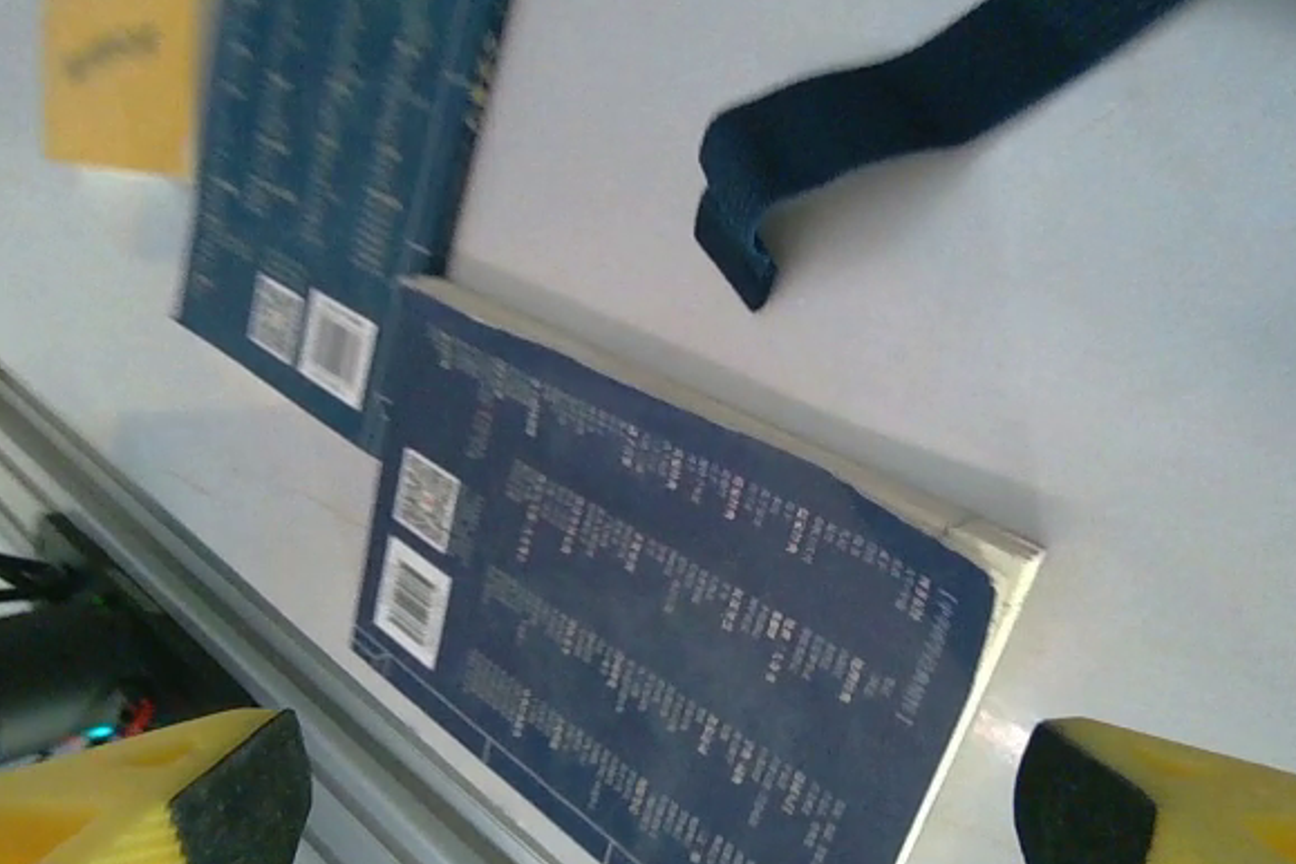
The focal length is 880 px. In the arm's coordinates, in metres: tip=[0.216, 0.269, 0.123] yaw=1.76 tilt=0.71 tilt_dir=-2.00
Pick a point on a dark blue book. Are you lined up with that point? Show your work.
Dark blue book: at (715, 641)
Going straight down, the gripper lands at: (939, 585)
Error right in the picture ≈ -0.053 m
Error up in the picture ≈ -0.022 m
Picture right, in the arm's axes = (cos(yaw), sin(yaw)) = (cos(1.76), sin(1.76)) = (-0.188, 0.982)
Picture up, in the arm's axes = (-sin(yaw), cos(yaw)) = (-0.982, -0.188)
Move = error right * picture right + error up * picture up = -0.053 * (-0.188, 0.982) + (-0.022) * (-0.982, -0.188) = (0.032, -0.048) m
New position = tip + move = (0.216, 0.269) + (0.032, -0.048) = (0.248, 0.221) m
Length of the move = sqrt(0.032^2 + (-0.048)^2) = 0.058 m
Lined up (within 0.02 m)? 0.058 >= 0.02, so no
